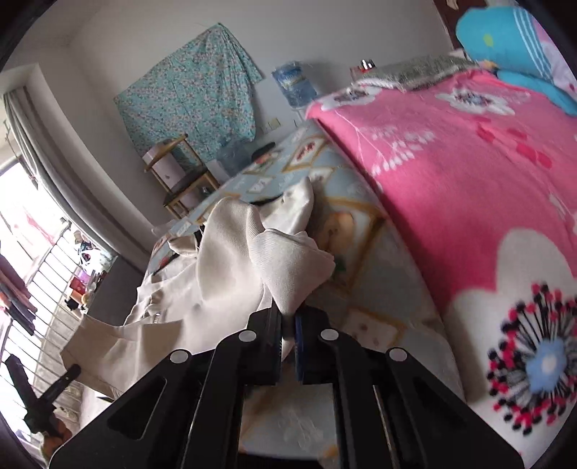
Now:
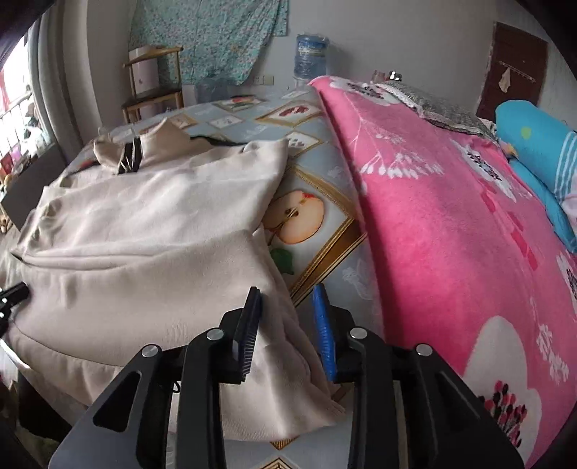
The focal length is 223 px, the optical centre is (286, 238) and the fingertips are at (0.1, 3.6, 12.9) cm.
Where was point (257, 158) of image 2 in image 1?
[294, 200]
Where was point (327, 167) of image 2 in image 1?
[346, 187]
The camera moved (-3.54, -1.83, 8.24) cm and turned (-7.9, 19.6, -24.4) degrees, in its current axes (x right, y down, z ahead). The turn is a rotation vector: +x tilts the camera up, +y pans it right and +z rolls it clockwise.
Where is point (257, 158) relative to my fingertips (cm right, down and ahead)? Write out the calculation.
Match in image 1: (294, 200)
Lens distortion: too large to triangulate
Depth by eye ≈ 26.6 cm
Right of the camera ≈ -3.6 cm
Down from the camera ≈ -10.2 cm
Offset = (right, down, depth) − fingertips = (-3.6, -10.2, 26.6) − (0.1, 3.6, 12.9) = (-3.7, -13.8, 13.7) cm
If I closed now, would that point be between the fingertips? no
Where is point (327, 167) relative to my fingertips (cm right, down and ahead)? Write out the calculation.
Match in image 1: (346, 187)
Lens distortion: too large to triangulate
Depth by eye ≈ 26.5 cm
Right of the camera ≈ 5.1 cm
Down from the camera ≈ -8.9 cm
Offset = (right, down, depth) − fingertips = (5.1, -8.9, 26.5) − (0.1, 3.6, 12.9) = (5.0, -12.5, 13.6) cm
If I closed now, would that point be between the fingertips? no
